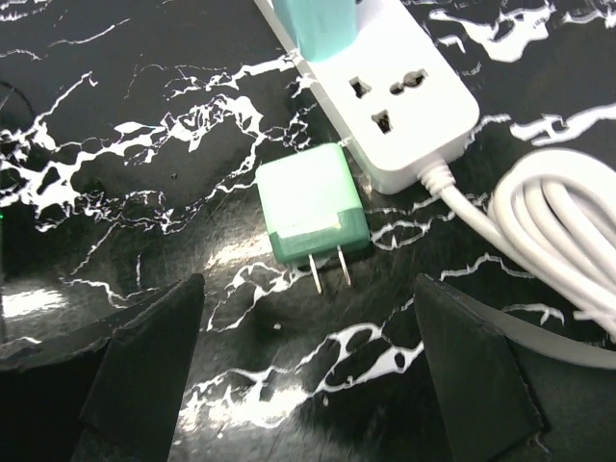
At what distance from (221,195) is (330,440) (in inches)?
4.96

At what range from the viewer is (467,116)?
0.149 metres

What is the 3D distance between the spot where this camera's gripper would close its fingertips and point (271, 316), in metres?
0.038

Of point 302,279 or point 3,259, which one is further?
point 3,259

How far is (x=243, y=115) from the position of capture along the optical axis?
19.9 centimetres

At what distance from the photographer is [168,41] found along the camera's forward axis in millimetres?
215

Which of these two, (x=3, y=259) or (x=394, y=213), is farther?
(x=3, y=259)

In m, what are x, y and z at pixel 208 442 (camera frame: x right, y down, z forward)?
(-0.048, 0.095, 0.172)

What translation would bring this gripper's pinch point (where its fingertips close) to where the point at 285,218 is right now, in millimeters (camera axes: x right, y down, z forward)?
(-9, -26, 7)

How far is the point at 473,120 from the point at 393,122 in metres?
0.031

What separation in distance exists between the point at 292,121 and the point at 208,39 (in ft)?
0.239

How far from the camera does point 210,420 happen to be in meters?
0.173

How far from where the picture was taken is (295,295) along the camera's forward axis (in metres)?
0.178

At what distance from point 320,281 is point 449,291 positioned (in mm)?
68

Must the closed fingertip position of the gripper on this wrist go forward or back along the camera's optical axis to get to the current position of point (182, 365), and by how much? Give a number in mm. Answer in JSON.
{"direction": "back", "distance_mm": 24}

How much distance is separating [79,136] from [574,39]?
0.866ft

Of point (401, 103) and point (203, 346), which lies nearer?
point (401, 103)

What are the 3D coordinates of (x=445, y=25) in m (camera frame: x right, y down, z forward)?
(0.068, -0.107, 0.191)

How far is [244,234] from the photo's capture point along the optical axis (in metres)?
0.187

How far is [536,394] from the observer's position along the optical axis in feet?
0.223

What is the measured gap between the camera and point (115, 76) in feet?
0.711

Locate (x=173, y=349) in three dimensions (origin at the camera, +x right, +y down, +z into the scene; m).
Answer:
(-0.043, 0.036, 0.117)

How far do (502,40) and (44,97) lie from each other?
0.844ft

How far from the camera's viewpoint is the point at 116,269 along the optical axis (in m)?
0.194

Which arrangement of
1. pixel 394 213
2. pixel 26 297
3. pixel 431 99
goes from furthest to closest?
1. pixel 26 297
2. pixel 394 213
3. pixel 431 99

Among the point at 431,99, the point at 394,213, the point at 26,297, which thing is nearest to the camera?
the point at 431,99

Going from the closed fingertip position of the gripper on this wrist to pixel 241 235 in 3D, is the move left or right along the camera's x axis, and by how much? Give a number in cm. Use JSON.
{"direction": "left", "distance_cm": 3.3}
